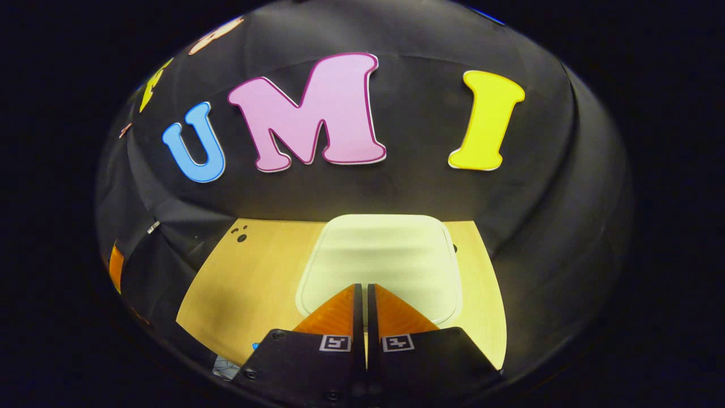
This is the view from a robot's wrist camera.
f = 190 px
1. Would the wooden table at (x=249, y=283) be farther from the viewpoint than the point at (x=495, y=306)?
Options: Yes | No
Yes
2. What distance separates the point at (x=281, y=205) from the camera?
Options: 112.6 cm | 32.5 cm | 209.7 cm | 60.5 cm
60.5 cm
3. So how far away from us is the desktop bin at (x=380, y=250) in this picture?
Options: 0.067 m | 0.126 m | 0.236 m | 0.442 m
0.236 m
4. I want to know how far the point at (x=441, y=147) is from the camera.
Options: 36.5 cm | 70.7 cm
36.5 cm
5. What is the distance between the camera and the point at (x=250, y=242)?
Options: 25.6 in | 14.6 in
25.6 in
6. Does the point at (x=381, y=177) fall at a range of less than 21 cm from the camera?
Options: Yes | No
No
